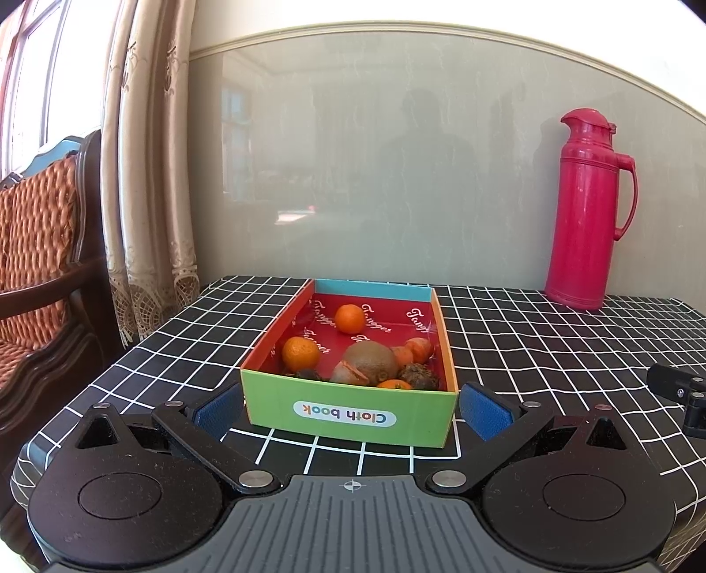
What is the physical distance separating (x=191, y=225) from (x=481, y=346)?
621 millimetres

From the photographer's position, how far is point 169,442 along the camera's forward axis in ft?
0.245

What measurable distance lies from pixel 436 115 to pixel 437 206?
7.40 inches

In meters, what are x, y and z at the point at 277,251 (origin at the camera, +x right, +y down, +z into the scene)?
(-0.163, -0.114, 0.699)

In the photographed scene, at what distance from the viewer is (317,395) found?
23.6 cm

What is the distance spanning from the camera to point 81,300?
0.570 metres

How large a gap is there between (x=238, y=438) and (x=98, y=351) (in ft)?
2.105

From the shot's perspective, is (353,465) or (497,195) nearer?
(353,465)

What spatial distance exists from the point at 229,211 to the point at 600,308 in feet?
2.677

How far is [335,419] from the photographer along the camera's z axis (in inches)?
9.57

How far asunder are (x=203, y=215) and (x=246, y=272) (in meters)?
0.173

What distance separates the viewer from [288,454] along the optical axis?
0.238 metres

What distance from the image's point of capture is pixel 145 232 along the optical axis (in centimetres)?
57.2

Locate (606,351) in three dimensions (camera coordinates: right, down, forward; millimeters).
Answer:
(371, 70, 373)

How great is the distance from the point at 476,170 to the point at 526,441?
0.630m

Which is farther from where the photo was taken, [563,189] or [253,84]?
[253,84]

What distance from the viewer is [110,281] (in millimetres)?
572

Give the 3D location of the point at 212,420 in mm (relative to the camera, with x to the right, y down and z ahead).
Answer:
(-47, 39, 99)

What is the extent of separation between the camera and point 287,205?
66.2cm

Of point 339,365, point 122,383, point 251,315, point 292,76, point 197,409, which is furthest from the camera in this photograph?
point 292,76

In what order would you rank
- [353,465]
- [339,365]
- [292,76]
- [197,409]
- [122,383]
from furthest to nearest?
[292,76] > [122,383] > [339,365] > [353,465] > [197,409]

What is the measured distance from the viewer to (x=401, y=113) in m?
0.566

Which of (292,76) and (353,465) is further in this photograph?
(292,76)
